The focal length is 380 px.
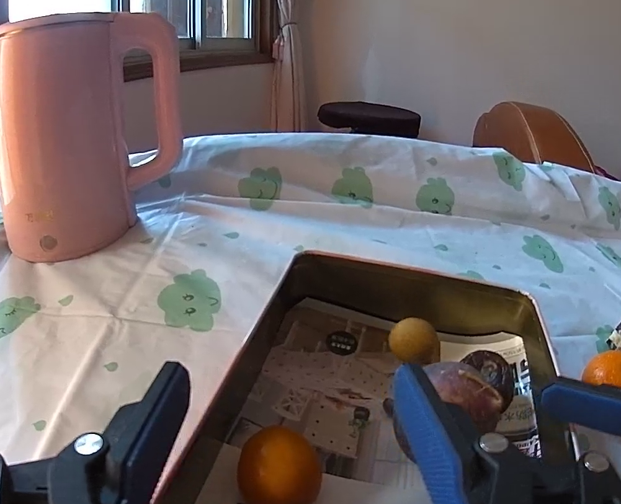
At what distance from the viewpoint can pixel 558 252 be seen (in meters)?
0.346

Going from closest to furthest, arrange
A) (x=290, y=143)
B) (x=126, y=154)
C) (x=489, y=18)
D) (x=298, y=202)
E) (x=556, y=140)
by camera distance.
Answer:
(x=126, y=154) → (x=298, y=202) → (x=290, y=143) → (x=556, y=140) → (x=489, y=18)

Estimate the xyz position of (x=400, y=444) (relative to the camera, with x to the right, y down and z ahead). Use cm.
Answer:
(4.4, 9.1, 16.0)

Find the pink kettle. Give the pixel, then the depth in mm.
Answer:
(78, 132), 260 mm

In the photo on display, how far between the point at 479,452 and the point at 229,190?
13.73 inches

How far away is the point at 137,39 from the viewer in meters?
0.266

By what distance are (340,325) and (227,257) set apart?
11.6 cm

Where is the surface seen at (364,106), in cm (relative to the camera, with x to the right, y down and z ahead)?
(33.5, -89.0, 218.5)

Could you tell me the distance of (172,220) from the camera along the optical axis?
1.145ft

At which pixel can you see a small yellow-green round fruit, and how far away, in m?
(414,340), 0.198 m

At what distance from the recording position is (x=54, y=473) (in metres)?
0.056

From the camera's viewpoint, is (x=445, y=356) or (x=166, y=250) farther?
(x=166, y=250)

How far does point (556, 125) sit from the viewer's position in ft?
4.051

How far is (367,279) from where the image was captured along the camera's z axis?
0.228 m

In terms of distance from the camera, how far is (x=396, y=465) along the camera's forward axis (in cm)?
15.2

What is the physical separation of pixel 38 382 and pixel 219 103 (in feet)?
5.882

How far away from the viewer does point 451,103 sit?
2255mm

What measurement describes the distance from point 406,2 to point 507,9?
669 mm

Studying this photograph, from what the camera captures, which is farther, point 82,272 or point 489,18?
point 489,18
